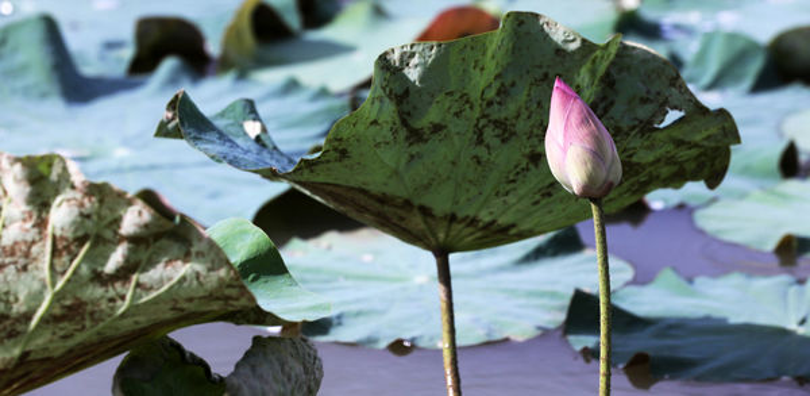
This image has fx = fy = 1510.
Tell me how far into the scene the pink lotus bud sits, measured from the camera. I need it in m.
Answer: Approximately 1.15 metres
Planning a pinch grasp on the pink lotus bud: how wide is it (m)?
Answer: Approximately 0.05 metres
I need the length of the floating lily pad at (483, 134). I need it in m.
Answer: Approximately 0.52 metres
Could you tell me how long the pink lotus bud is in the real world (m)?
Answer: Approximately 0.09 metres
